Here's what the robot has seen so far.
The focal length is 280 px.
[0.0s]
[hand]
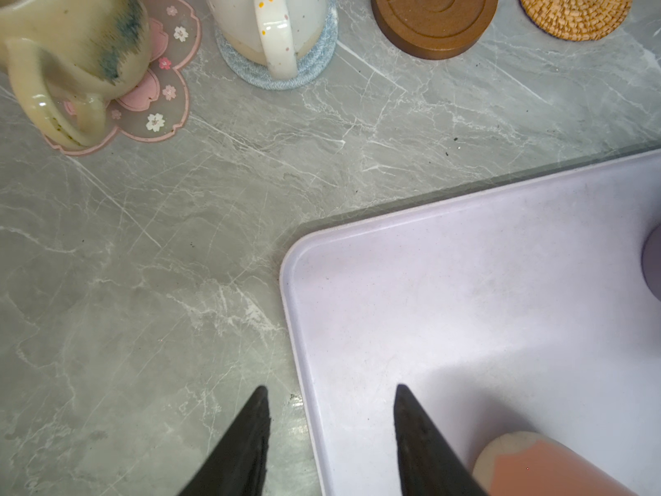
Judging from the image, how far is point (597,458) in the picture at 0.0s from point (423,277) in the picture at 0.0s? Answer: ~19.2 cm
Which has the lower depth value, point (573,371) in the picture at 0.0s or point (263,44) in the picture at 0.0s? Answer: point (263,44) in the picture at 0.0s
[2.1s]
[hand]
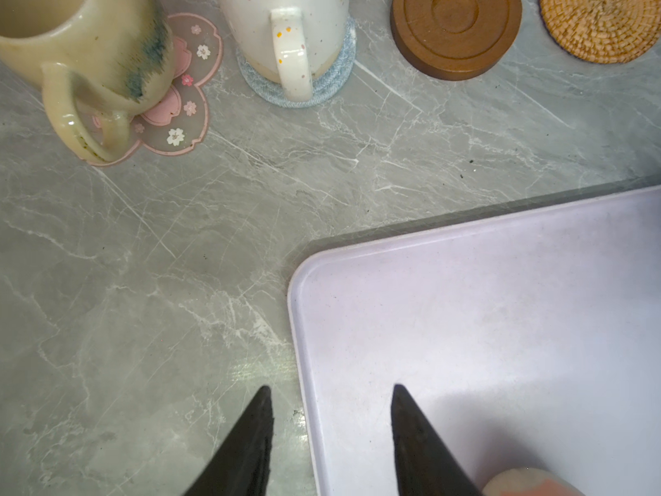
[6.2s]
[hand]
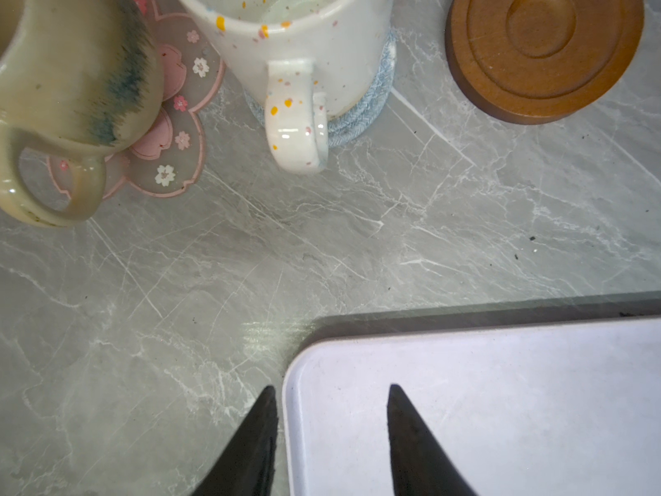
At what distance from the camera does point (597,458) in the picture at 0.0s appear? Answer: ~22.3 cm
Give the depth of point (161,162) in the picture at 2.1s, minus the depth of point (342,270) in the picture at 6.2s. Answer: 4.7 cm
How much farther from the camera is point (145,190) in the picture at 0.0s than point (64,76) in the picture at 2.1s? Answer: 6.7 cm
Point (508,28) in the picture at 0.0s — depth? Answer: ~24.5 cm
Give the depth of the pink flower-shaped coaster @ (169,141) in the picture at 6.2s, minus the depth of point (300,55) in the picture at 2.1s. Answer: 4.9 cm
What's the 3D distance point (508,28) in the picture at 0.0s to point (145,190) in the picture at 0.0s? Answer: ~34.2 cm
